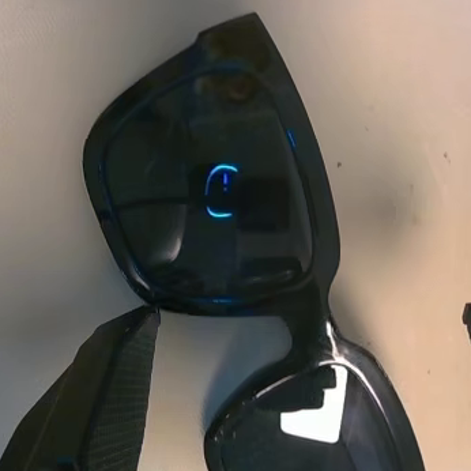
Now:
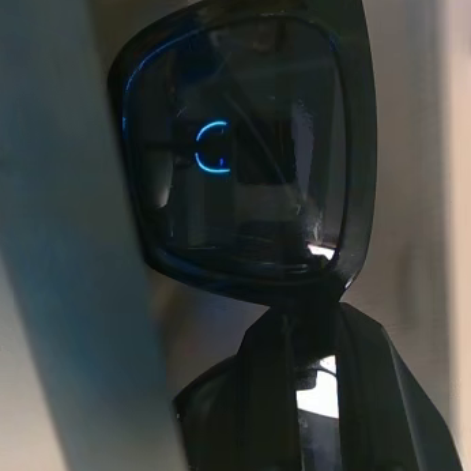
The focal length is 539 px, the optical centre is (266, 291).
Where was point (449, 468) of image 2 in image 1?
on the gripper
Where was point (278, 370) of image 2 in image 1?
on the gripper
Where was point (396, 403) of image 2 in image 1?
on the gripper
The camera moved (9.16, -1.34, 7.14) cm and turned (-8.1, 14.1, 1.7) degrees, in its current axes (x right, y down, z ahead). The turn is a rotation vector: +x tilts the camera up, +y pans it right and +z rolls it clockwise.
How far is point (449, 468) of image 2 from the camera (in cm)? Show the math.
Match in image 1: it moves with the camera, so can't triangulate
Depth by eye ~ 8.6 cm
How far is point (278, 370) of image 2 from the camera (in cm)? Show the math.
Match in image 1: it moves with the camera, so can't triangulate
Depth by eye ~ 10.0 cm
